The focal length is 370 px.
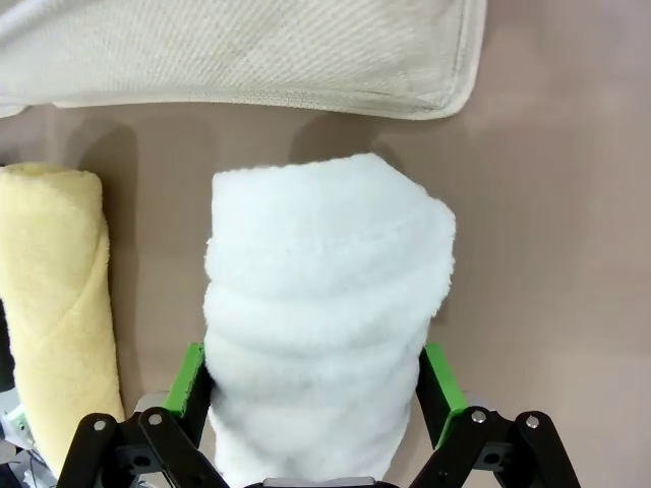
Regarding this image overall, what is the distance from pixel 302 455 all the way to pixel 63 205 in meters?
0.168

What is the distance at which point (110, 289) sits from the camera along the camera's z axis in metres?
0.221

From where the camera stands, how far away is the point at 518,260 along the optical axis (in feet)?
0.489

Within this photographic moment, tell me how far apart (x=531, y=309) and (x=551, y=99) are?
0.096 m

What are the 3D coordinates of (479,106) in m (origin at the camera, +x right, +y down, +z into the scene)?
(0.065, -0.061, 0.138)

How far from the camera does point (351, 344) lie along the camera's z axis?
0.098 m

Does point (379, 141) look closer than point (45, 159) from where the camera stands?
Yes

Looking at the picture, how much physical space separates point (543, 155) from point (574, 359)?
0.102 m

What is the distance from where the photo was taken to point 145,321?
0.714ft

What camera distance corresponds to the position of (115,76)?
0.101 m

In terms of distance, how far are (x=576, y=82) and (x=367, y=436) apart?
0.546ft

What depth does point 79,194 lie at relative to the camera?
6.63 inches

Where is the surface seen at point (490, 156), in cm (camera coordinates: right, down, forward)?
(7.0, -4.1, 14.3)

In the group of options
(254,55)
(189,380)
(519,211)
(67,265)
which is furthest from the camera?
(67,265)

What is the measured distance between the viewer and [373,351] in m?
0.102

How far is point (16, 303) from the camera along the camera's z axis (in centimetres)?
15.8

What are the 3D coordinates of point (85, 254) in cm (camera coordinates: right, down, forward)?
(-13.5, 0.2, 17.6)

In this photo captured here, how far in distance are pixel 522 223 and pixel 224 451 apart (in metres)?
0.155

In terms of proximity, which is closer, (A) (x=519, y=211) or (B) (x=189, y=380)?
(B) (x=189, y=380)

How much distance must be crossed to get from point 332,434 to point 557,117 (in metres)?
0.153

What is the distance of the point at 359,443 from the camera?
0.368 feet

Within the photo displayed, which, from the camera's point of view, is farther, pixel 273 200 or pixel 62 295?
pixel 62 295

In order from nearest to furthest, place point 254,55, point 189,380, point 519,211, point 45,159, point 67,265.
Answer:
point 254,55 → point 189,380 → point 519,211 → point 67,265 → point 45,159
